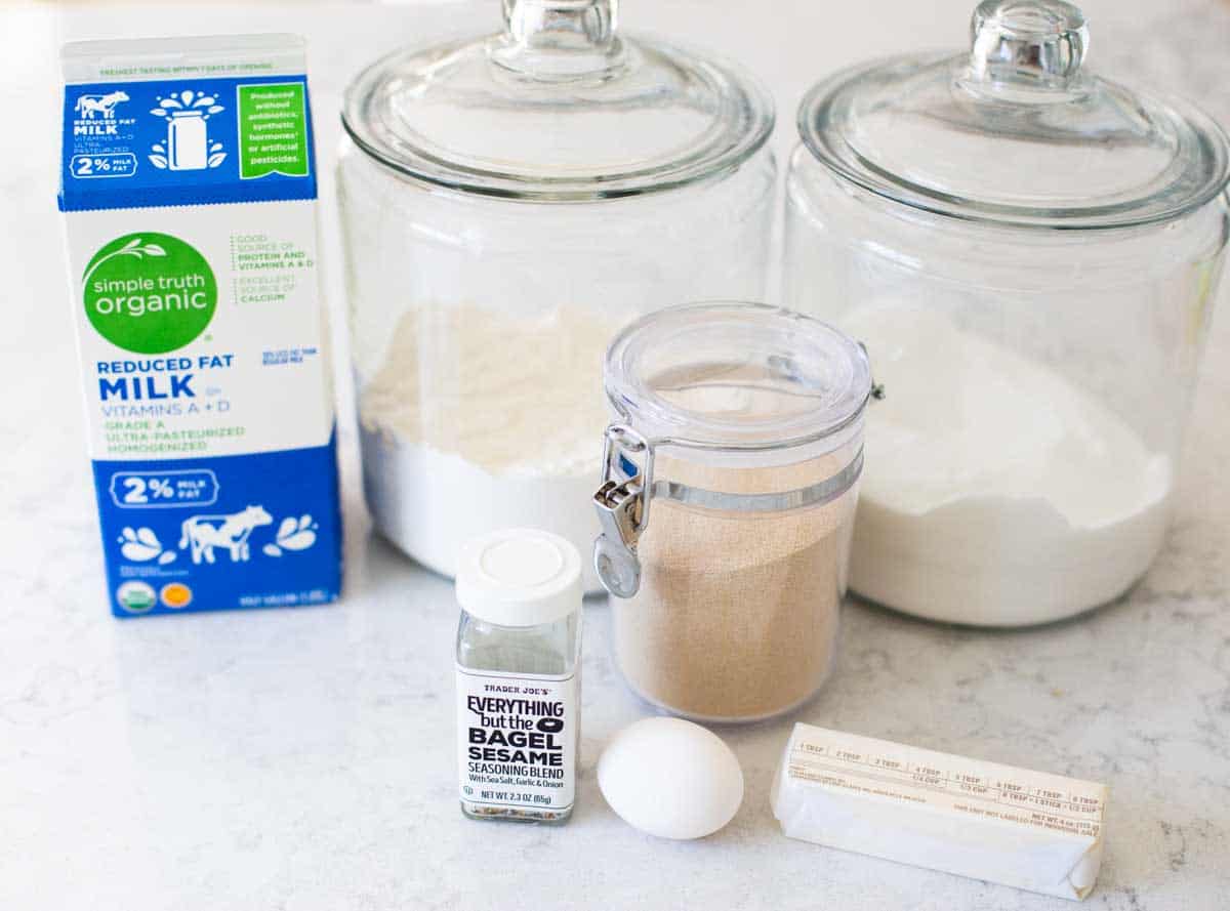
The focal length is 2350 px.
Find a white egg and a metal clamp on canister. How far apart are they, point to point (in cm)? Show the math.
White egg: pixel (670, 779), depth: about 84.1 cm
Metal clamp on canister: pixel (622, 508), depth: about 85.1 cm
Difference across the image: about 9.8 cm
Depth difference = 85.1 - 84.1 = 1.0 cm
Straight-line distance = sqrt(difference across the image^2 + depth difference^2) = sqrt(9.8^2 + 1.0^2) = 9.9 cm
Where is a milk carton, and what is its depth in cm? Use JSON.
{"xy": [202, 321], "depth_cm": 89.2}
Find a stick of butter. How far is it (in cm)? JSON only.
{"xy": [941, 811], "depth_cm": 83.7}
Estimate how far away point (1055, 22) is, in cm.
90.3
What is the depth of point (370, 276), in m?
0.969
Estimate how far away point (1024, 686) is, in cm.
94.2
